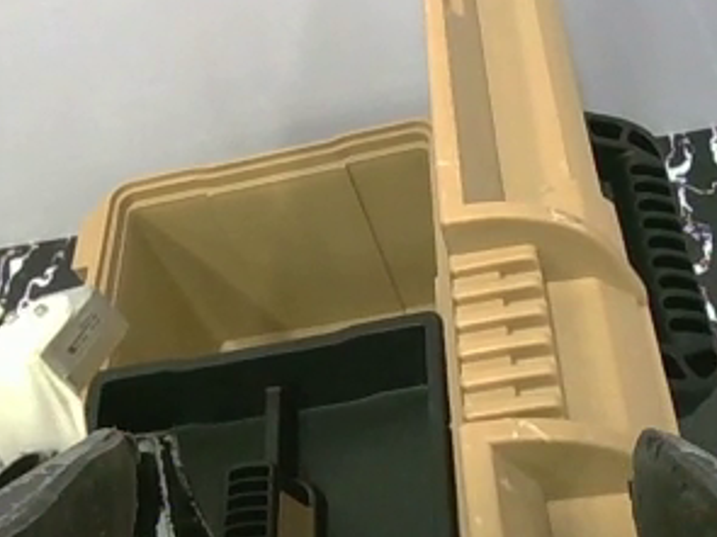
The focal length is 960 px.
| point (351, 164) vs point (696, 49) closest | Point (351, 164) |
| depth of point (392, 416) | 0.522 m |
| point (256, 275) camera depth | 0.686 m |
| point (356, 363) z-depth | 0.526 m |
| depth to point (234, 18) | 0.709 m |
